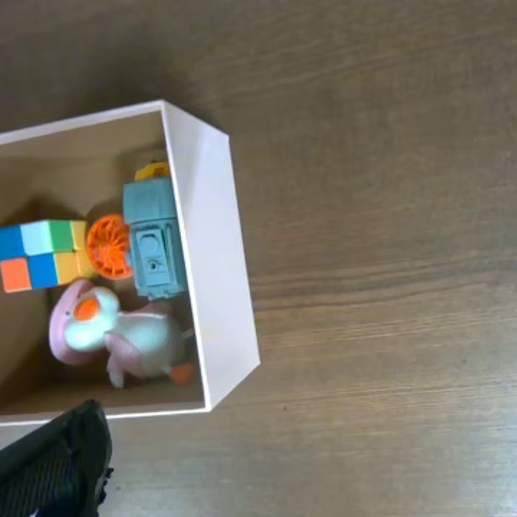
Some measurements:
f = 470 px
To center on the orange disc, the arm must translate left.
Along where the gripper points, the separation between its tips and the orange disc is 26.6 cm.
